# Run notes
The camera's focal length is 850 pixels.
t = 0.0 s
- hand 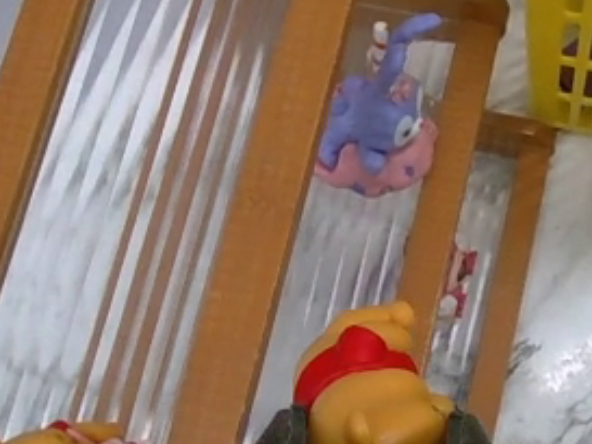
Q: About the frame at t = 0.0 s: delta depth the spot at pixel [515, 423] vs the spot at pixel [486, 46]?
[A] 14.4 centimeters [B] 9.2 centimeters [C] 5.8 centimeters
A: [B] 9.2 centimeters
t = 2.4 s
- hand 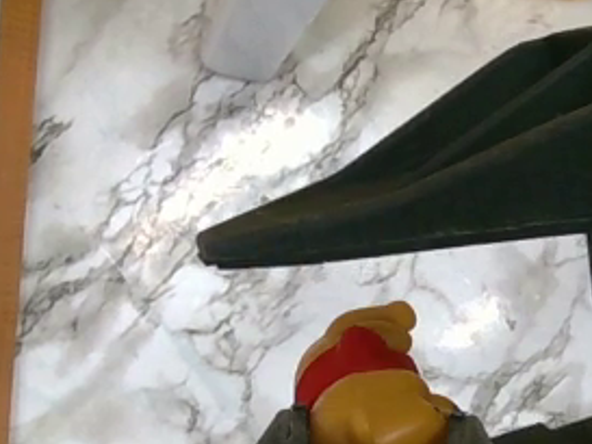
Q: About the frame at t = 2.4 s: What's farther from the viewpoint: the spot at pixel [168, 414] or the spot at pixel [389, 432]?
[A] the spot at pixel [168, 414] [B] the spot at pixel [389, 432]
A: [A] the spot at pixel [168, 414]
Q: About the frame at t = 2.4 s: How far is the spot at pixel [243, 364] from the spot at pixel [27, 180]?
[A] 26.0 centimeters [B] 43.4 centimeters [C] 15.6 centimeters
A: [C] 15.6 centimeters
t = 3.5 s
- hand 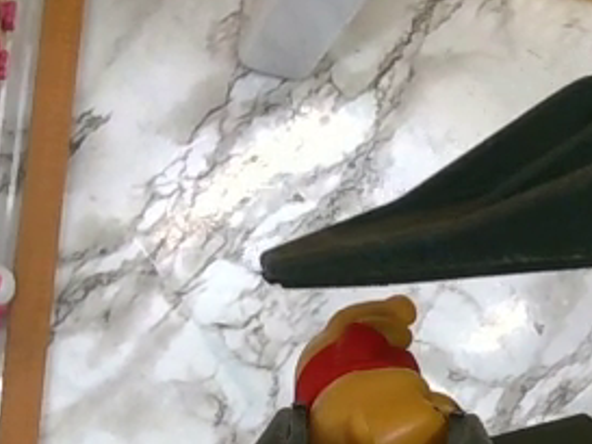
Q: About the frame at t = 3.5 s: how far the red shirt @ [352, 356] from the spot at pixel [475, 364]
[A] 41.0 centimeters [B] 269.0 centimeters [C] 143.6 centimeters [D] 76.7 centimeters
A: [A] 41.0 centimeters
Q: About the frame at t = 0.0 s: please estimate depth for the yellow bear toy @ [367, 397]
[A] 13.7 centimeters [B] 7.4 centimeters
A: [A] 13.7 centimeters
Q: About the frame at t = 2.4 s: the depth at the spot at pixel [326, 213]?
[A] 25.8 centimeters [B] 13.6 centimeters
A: [B] 13.6 centimeters
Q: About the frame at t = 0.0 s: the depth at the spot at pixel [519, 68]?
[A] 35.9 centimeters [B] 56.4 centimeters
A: [B] 56.4 centimeters
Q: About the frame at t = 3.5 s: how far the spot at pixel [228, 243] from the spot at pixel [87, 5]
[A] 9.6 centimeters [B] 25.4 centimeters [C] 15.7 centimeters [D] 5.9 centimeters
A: [C] 15.7 centimeters
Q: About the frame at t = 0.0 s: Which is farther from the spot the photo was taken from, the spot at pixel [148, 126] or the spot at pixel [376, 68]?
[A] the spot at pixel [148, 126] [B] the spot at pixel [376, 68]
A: [B] the spot at pixel [376, 68]
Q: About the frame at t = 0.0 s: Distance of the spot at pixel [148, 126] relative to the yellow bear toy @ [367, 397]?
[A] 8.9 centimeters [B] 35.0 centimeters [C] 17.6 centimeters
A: [C] 17.6 centimeters
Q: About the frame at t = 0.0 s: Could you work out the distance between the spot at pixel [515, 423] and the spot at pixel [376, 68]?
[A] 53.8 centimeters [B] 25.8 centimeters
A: [B] 25.8 centimeters
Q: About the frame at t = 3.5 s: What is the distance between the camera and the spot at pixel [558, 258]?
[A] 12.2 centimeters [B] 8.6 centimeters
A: [A] 12.2 centimeters
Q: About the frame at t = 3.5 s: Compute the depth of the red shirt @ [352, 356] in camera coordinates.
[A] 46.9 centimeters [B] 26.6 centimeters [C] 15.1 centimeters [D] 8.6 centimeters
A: [C] 15.1 centimeters
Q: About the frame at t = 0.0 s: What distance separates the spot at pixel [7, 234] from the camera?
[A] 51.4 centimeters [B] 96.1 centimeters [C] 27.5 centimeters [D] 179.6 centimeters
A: [C] 27.5 centimeters
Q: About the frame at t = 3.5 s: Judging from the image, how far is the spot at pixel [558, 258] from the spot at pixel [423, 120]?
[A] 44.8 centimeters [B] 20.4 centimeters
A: [A] 44.8 centimeters
